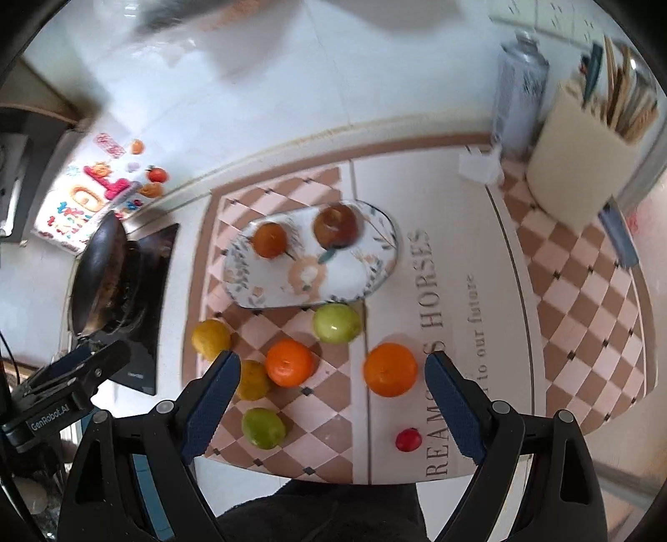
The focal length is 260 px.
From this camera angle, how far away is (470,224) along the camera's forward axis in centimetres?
33.6

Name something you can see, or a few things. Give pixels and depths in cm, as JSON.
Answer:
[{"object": "oval plate", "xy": [267, 292], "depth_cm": 38.3}, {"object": "red apple", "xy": [336, 225], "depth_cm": 32.8}, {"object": "small red fruit", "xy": [407, 440], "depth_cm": 24.9}]

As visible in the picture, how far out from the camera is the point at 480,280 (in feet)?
1.008

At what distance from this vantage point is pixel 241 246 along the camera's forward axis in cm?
41.8

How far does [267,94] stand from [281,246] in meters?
0.261

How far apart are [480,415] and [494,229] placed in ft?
1.128

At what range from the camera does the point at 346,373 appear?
0.321 m

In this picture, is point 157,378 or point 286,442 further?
point 157,378

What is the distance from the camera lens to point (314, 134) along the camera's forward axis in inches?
16.80

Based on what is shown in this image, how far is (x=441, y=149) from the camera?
1.290ft

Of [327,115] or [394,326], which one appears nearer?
[394,326]

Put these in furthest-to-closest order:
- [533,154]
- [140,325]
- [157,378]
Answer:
[140,325] → [157,378] → [533,154]

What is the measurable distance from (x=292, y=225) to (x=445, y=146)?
315 millimetres

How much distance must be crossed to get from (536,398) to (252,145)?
24.92 inches

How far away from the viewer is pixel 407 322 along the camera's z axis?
0.320 m

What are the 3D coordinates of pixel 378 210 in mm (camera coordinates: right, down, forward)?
(66, -104, 352)

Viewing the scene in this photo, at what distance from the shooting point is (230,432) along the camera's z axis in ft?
1.096

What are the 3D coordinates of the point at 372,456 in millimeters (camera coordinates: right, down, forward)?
(53, 221, 273)
